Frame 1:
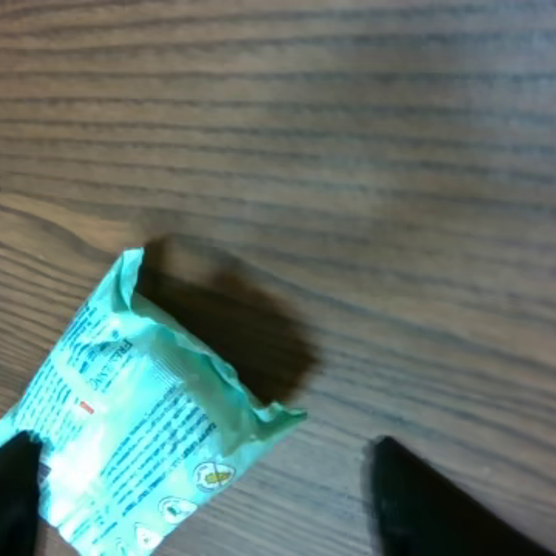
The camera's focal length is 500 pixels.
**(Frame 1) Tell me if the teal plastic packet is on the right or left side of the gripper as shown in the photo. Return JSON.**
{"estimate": "left"}

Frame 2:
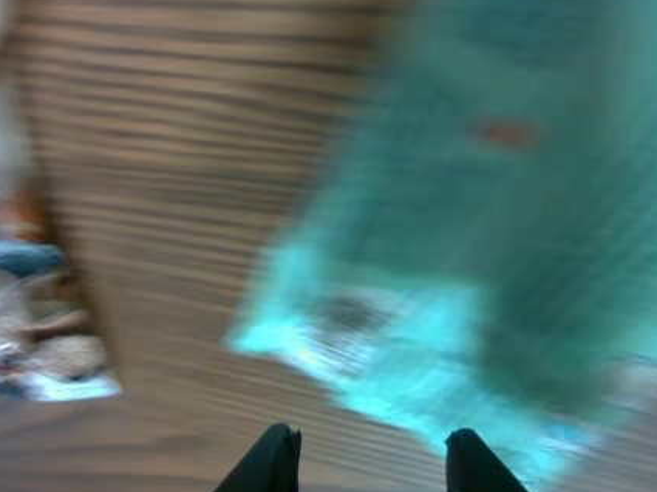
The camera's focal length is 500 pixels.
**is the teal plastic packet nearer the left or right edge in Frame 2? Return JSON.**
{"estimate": "right"}

